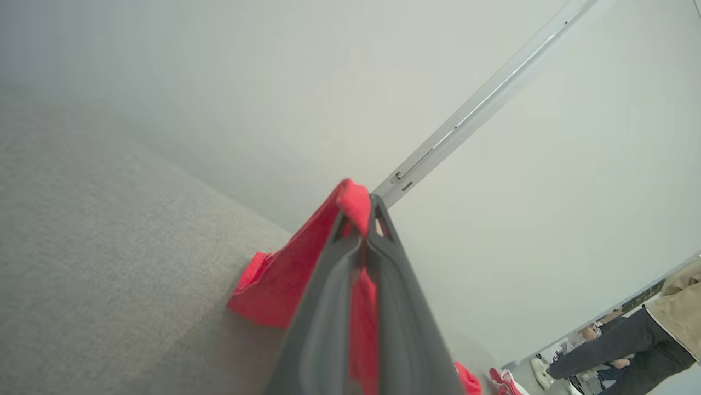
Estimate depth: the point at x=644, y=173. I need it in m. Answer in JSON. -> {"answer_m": 0.715}
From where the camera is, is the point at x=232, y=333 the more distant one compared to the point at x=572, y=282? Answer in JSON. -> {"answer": false}
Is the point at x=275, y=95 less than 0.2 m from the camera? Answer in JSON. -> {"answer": false}
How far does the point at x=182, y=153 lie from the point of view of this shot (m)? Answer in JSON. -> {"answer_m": 0.619}
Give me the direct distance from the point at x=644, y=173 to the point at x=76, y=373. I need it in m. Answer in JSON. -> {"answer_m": 1.164}
